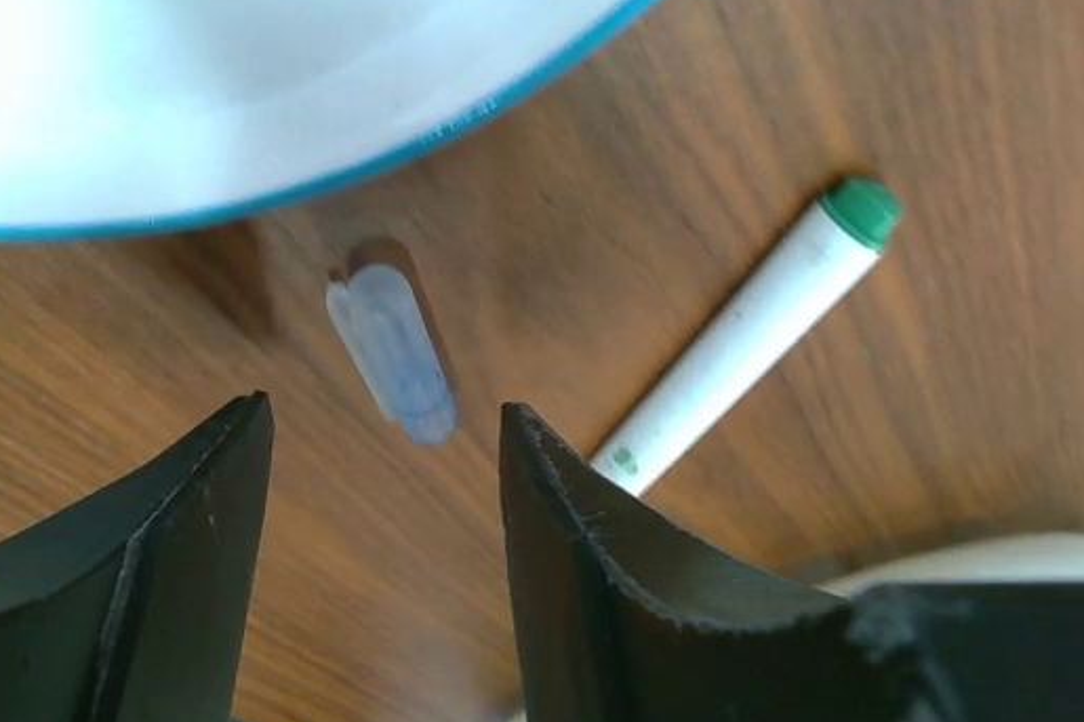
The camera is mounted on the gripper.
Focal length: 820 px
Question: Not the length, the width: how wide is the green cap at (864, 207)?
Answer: approximately 1.2 cm

